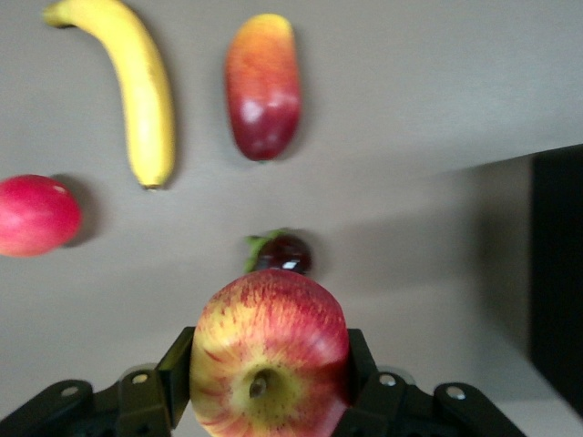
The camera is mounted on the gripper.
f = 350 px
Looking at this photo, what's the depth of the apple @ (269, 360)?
5.0 in
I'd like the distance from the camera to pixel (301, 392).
5.1 in
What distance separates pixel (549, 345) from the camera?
12.8 in
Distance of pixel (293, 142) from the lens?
13.5 in
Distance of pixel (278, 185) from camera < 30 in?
yep
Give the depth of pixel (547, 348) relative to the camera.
13.0 in
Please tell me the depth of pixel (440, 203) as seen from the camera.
13.6 in
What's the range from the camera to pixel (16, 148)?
14.0 in
